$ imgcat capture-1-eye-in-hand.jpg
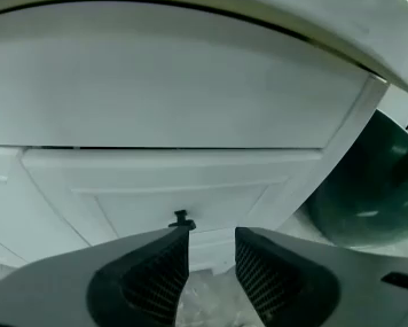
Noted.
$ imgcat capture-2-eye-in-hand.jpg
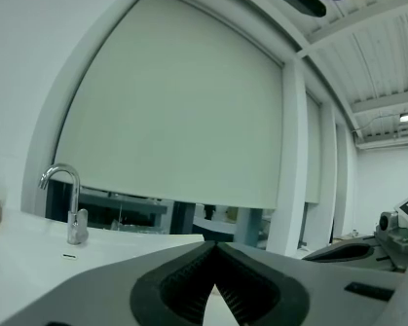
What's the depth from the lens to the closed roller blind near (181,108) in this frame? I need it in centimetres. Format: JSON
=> {"value_cm": 83.4}
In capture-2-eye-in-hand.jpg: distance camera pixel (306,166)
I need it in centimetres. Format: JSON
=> {"value_cm": 117.4}
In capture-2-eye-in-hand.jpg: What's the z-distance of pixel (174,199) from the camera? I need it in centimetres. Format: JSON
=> {"value_cm": 78.0}
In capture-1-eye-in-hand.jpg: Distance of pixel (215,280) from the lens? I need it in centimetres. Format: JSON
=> {"value_cm": 61.0}
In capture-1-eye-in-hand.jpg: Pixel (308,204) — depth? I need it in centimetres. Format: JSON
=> {"value_cm": 82.8}
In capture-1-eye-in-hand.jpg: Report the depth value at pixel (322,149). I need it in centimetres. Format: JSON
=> {"value_cm": 17.6}
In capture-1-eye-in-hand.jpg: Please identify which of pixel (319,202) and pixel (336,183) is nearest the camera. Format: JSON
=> {"value": "pixel (336,183)"}
